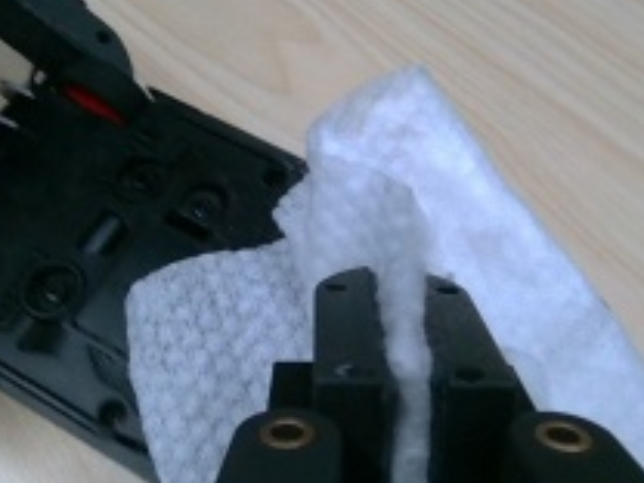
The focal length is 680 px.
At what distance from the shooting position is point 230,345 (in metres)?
0.10

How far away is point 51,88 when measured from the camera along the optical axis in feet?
0.47

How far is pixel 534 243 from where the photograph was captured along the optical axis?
0.10 meters

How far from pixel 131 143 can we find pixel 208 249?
0.04 m

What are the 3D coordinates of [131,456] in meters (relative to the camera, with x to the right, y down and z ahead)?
(-0.028, 0.031, 0.095)

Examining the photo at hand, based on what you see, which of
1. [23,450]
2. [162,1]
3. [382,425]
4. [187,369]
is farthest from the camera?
[162,1]

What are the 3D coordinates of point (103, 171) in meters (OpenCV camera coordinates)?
(-0.043, -0.014, 0.134)

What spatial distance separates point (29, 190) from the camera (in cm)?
13.2

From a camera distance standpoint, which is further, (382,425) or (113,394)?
(113,394)

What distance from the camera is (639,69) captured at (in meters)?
0.20

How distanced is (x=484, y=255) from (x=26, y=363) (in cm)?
8.0

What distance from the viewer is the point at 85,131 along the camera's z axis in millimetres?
139

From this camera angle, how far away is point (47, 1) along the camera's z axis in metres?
0.14

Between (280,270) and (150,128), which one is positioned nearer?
(280,270)

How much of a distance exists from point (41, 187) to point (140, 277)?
0.120 feet

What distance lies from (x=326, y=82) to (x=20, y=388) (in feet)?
0.40

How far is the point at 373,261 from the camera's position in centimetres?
9.5

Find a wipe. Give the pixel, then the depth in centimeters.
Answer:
(469, 261), 9.9 centimeters
